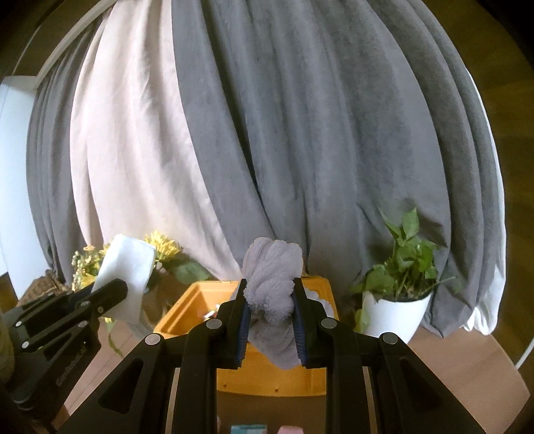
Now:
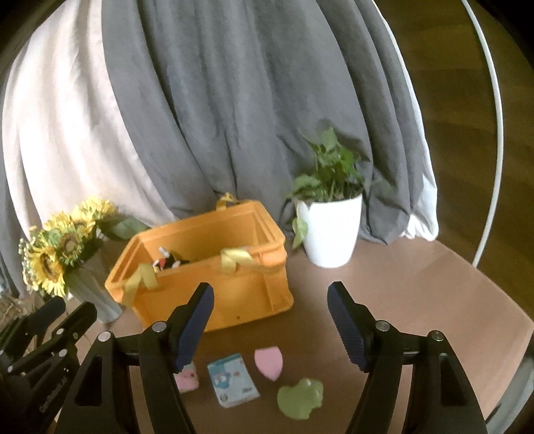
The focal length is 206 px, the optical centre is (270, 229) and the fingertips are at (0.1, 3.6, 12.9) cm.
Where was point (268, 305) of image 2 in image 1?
[308, 386]
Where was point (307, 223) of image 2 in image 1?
[371, 314]
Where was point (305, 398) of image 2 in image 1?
out of view
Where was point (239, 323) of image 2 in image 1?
[275, 395]
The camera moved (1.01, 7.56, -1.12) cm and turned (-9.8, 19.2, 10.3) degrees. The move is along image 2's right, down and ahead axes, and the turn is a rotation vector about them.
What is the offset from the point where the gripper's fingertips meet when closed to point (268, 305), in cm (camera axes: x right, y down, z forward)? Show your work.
Match in image 1: (308, 386)
Lens distortion: too large to triangulate
Depth ≈ 32.7 cm
Right of the camera ≈ -0.3 cm
Down from the camera ≈ 12.7 cm
Offset = (right, down, depth) - fingertips = (-0.3, 12.7, 32.7) - (0.1, 3.6, 12.9) = (-0.4, 9.1, 19.8) cm
Between the fingers? no
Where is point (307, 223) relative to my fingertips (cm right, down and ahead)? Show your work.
Match in image 1: (371, 314)
Lens distortion: too large to triangulate
Depth ≈ 36.9 cm
Right of the camera ≈ 6.8 cm
Down from the camera ≈ -1.1 cm
Offset = (right, down, depth) - fingertips = (6.8, -1.1, 36.9) - (0.1, 3.6, 12.9) = (6.7, -4.7, 24.0) cm
Between the fingers? no
